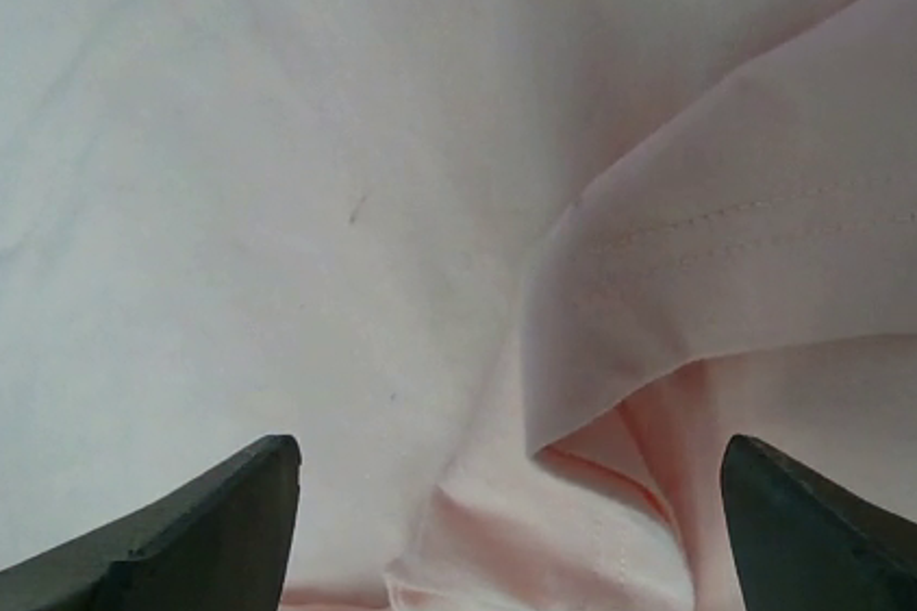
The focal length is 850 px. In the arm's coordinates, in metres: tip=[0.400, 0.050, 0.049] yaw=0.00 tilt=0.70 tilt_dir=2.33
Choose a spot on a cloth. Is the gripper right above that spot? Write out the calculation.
Cloth: at (211, 120)
Where the gripper would land: (543, 428)
Offset right in the image ≈ -0.103 m
Offset up in the image ≈ 0.049 m
Image right, in the arm's axes = (cos(yaw), sin(yaw)) = (cos(0.00), sin(0.00)) = (1.000, 0.000)
Image up, in the arm's axes = (-sin(yaw), cos(yaw)) = (0.000, 1.000)
Move = offset right * image right + offset up * image up = -0.103 * (1.000, 0.000) + 0.049 * (0.000, 1.000) = (-0.103, 0.049) m
Goal = tip + move = (0.400, 0.050) + (-0.103, 0.049) = (0.297, 0.099) m
Distance to move = sqrt((-0.103)^2 + 0.049^2) = 0.114 m
Lined up (within 0.02 m)? 0.114 >= 0.02, so no
